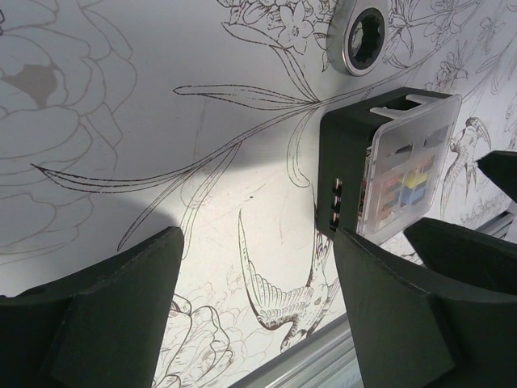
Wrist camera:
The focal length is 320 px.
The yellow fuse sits 12.0 cm from the gripper's fingertips.
